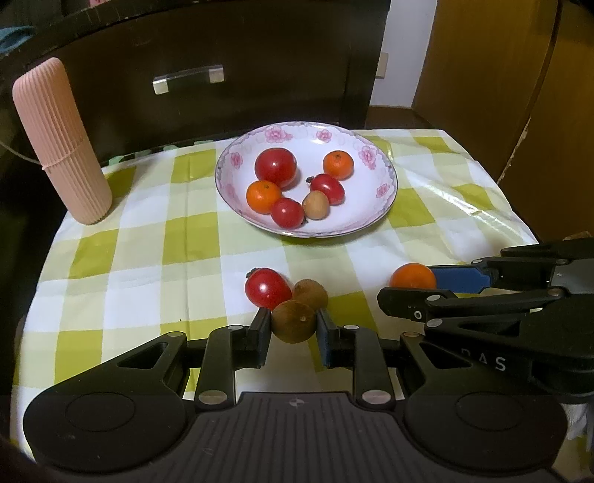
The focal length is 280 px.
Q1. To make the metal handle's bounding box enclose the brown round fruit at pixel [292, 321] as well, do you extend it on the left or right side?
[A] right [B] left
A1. [A] right

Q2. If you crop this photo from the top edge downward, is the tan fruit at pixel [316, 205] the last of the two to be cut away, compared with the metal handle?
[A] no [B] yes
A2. [B] yes

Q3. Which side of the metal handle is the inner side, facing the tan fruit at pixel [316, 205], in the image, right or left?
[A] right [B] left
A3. [A] right

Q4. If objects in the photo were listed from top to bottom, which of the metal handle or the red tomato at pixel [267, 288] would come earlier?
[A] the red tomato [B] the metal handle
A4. [B] the metal handle

